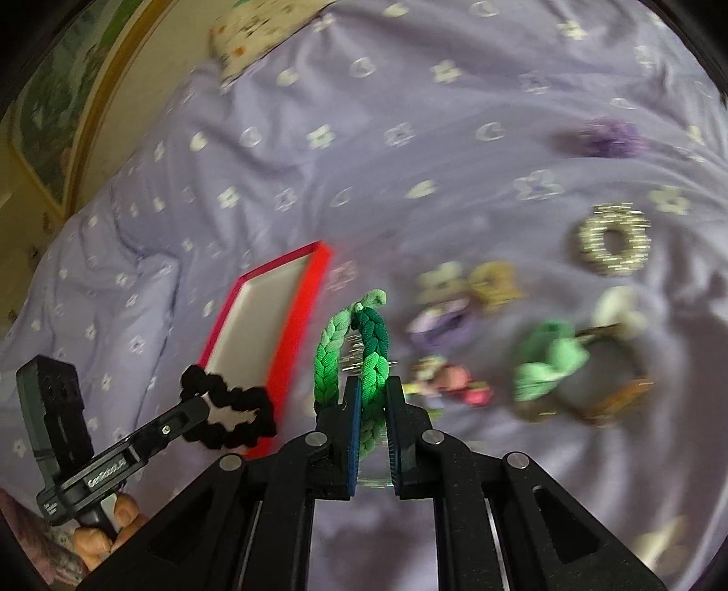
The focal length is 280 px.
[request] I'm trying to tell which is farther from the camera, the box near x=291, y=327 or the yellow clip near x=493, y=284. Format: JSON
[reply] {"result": "box"}
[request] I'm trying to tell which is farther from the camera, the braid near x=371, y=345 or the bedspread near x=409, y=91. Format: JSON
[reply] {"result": "bedspread"}
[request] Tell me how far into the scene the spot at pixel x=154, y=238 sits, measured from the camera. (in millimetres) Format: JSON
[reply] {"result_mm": 644}
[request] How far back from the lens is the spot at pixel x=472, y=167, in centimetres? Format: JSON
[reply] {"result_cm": 28.8}
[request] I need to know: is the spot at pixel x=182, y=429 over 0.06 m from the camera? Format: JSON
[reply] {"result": true}
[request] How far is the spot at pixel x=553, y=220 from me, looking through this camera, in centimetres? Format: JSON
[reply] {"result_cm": 19.1}
